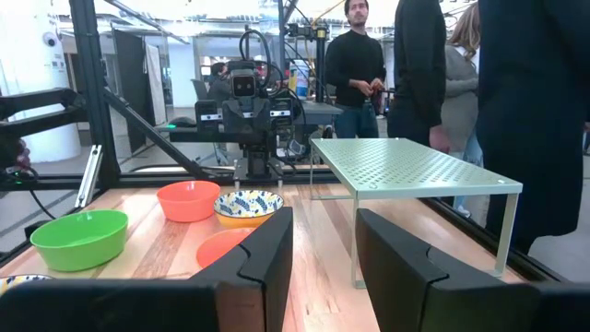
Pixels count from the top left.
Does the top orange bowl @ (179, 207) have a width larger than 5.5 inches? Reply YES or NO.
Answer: NO
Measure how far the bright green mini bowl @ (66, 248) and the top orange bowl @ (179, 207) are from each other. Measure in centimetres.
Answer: 17.7
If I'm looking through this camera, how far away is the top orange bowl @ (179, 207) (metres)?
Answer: 0.534
